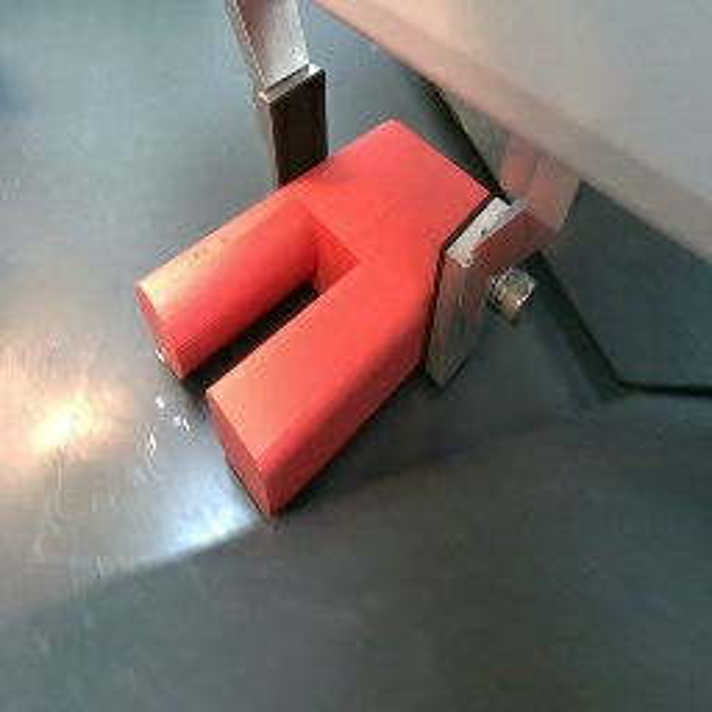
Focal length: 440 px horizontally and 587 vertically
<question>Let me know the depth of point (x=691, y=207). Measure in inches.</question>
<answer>2.3 in</answer>
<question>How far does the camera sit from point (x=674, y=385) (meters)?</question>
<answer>0.118 m</answer>
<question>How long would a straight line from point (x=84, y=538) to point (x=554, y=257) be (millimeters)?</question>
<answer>155 mm</answer>
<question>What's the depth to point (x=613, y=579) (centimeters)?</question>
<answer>6.7 cm</answer>
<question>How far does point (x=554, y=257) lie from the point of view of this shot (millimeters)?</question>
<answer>148 mm</answer>
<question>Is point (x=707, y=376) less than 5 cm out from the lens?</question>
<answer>no</answer>
